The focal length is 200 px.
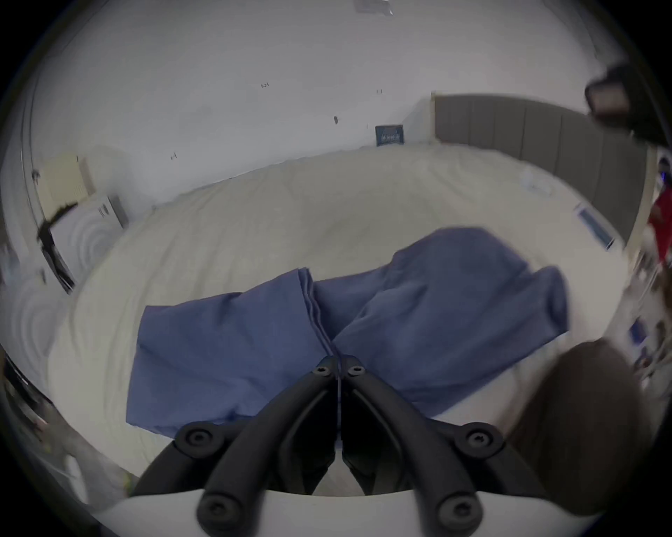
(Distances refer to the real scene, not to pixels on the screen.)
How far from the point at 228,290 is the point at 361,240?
7.63 inches

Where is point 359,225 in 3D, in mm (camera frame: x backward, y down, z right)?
(-310, -70, 38)

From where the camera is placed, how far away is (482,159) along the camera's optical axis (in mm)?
544

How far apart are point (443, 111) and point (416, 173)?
0.766 m

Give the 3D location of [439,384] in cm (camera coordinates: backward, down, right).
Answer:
(-12.1, 8.6, 7.7)

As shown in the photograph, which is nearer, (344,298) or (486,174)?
(344,298)

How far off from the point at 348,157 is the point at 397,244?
62.3 centimetres

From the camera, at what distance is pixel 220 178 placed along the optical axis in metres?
0.972

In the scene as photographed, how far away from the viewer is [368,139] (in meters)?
1.002

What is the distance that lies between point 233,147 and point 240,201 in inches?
27.79

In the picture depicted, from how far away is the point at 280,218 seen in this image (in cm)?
36.2

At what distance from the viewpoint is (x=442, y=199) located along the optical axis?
1.148 ft

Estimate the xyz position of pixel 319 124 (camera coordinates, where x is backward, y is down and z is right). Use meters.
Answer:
(-0.908, -0.795, -0.093)

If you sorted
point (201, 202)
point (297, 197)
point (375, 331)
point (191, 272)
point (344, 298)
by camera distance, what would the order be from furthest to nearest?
point (201, 202) → point (297, 197) → point (191, 272) → point (344, 298) → point (375, 331)

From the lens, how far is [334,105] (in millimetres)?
847

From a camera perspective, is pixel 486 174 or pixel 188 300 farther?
pixel 486 174

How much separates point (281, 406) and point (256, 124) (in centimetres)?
120.7

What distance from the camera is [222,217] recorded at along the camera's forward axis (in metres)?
0.420

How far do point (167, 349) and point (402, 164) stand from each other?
67.5cm

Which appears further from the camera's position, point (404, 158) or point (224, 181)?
point (224, 181)

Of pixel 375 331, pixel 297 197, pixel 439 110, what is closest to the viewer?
pixel 375 331

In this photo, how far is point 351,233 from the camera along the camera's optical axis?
0.970 feet

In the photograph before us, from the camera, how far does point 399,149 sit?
0.779m
